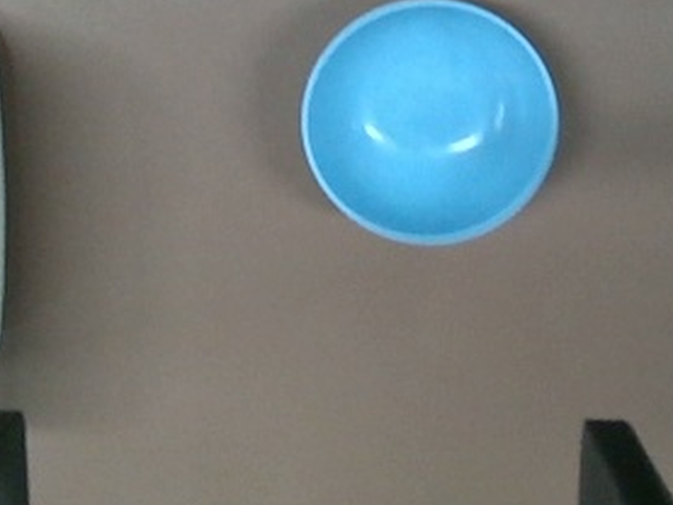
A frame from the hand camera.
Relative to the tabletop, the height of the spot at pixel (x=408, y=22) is 2.0 centimetres.
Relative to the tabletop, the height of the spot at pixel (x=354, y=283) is 0.0 centimetres.
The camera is 53.2 centimetres above the tabletop.
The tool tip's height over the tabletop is 39.3 centimetres.
